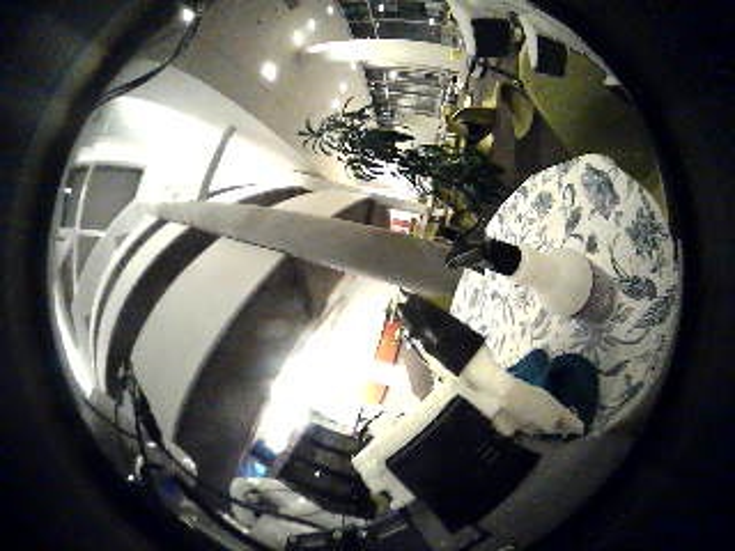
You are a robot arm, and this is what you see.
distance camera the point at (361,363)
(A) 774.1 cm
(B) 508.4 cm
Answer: (B) 508.4 cm
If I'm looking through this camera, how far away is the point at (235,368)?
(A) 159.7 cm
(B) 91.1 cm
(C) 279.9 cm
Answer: (A) 159.7 cm
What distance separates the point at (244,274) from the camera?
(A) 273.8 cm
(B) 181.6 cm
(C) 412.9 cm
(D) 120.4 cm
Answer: (B) 181.6 cm
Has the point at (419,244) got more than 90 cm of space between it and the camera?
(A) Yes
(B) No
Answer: (A) Yes
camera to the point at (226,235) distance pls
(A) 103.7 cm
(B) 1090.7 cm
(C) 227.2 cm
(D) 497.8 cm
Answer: (C) 227.2 cm
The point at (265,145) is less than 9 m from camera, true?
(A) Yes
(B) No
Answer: (A) Yes
